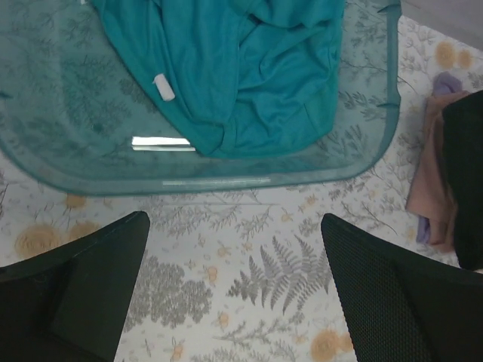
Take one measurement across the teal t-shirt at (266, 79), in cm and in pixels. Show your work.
Physical size: about 23.1 cm
Edge pixels: (136, 79), (337, 79)
Size in the image = 337 - 136 = 201 px
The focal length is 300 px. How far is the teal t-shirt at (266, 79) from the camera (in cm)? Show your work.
Depth = focal length * physical size / size in the image = 300 * 23.1 / 201 = 34.5 cm
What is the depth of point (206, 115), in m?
0.309
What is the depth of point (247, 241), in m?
0.352
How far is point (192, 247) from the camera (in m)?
0.332
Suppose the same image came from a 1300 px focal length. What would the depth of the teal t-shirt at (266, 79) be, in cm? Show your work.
Depth = focal length * physical size / size in the image = 1300 * 23.1 / 201 = 149.4 cm
